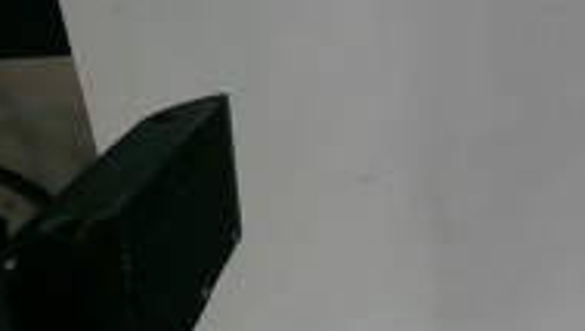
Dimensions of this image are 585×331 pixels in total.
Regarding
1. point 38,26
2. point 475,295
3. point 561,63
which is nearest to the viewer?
point 561,63

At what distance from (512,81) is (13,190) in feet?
2.79

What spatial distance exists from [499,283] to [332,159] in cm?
8.9

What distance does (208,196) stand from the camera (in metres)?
0.10

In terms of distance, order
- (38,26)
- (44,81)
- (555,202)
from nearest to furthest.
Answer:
(555,202) → (38,26) → (44,81)

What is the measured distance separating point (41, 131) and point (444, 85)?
913mm

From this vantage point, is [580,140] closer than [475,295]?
Yes

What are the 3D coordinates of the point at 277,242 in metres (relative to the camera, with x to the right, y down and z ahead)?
(-0.005, 0.031, 0.282)

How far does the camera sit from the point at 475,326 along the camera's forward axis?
0.945ft

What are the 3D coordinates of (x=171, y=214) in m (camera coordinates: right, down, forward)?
(-0.014, 0.006, 0.086)

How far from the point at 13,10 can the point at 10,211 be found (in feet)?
2.54

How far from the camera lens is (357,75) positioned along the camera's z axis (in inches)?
9.84

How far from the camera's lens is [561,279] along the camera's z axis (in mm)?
275

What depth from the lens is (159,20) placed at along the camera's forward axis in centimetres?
25.1

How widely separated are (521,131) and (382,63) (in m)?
0.06

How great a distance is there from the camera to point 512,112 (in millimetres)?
249

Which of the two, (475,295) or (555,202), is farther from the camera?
(475,295)

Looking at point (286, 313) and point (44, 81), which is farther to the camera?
point (44, 81)

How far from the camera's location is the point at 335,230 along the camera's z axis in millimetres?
277

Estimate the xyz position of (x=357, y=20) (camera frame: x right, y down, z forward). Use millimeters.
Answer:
(24, -53, 242)

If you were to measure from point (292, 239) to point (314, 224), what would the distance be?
1.1 centimetres

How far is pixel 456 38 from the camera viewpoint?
0.24 meters

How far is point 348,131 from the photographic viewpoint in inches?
10.20
